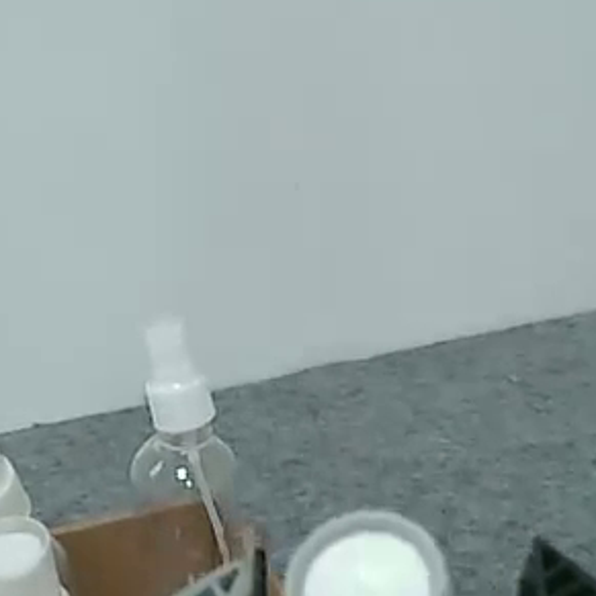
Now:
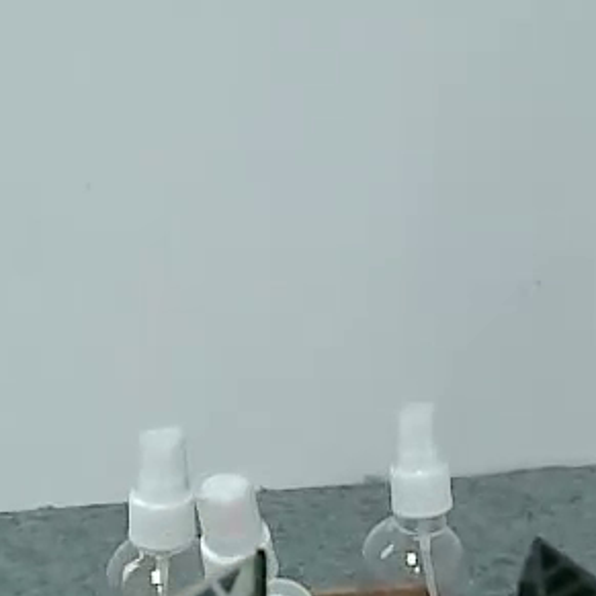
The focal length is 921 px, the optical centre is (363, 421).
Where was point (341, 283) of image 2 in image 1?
[85, 196]
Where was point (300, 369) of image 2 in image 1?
[55, 293]
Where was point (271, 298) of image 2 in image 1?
[9, 218]
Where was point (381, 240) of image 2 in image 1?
[123, 145]
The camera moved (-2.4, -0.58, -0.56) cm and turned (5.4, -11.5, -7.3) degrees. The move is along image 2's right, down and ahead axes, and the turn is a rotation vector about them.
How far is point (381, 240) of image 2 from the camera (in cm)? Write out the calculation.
Match in image 1: (123, 145)
Lens distortion: small
Corrected for the turn = (123, 145) rotated by (-5.4, 11.5, 7.3) degrees = (345, 228)
Parallax in x = 345 - 381 = -36 px
Pixels from centre = 345 - 363 = -18 px
Depth = (focal length × move right - pixels from centre × move ahead) / parallax = (921 × (-2.4) - (-18) × (-0.56)) / (-36) = (-2210.4 - 10.08) / (-36) = -2220.48 / (-36) = 61.7 cm
